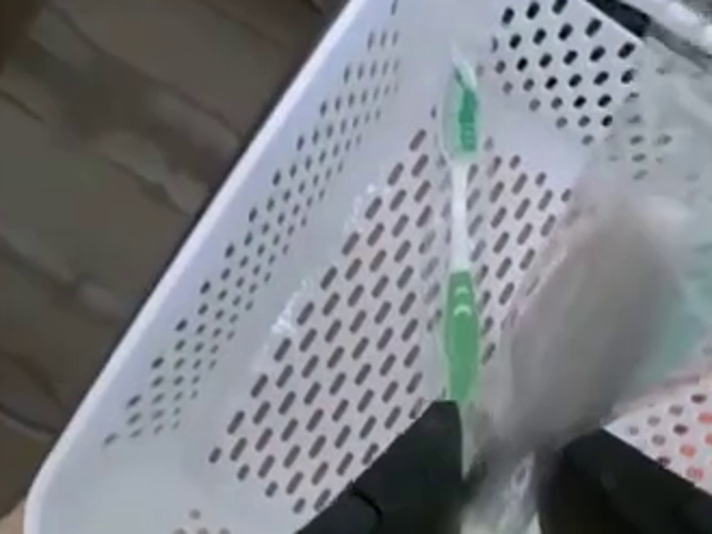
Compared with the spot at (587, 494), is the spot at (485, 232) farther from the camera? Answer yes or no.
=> Yes.
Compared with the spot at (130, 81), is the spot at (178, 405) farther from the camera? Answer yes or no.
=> No.
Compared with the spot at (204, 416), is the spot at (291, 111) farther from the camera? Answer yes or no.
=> No.
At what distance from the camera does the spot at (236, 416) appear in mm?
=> Approx. 237 mm.
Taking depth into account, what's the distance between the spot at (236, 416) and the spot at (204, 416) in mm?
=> Approx. 11 mm.
